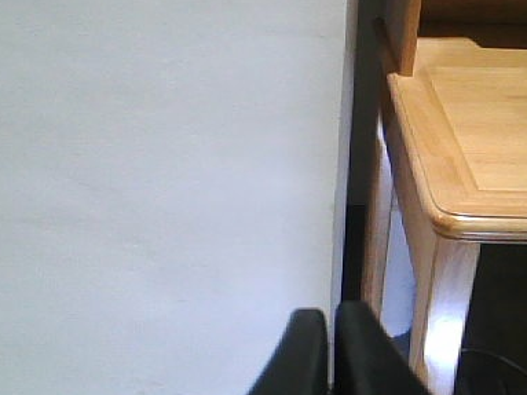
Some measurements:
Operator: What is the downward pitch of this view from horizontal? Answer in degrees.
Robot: 32 deg
